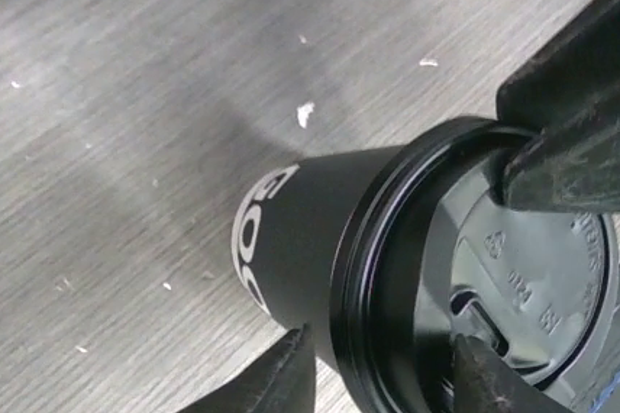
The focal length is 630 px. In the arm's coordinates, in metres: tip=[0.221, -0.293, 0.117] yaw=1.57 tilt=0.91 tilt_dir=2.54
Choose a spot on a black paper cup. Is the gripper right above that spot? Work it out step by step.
Black paper cup: pixel (384, 254)
Going straight down, the gripper lands at: (380, 344)
Error right in the image ≈ -0.001 m
Error up in the image ≈ 0.022 m
Image right, in the arm's axes = (cos(yaw), sin(yaw)) = (cos(1.57), sin(1.57)) = (0.001, 1.000)
Image up, in the arm's axes = (-sin(yaw), cos(yaw)) = (-1.000, 0.001)
Move = error right * image right + error up * image up = -0.001 * (0.001, 1.000) + 0.022 * (-1.000, 0.001) = (-0.022, -0.001) m
Goal = tip + move = (0.221, -0.293) + (-0.022, -0.001) = (0.199, -0.294) m
Distance to move = sqrt((-0.022)^2 + (-0.001)^2) = 0.022 m
Lined up (within 0.02 m)? 0.022 >= 0.02, so no
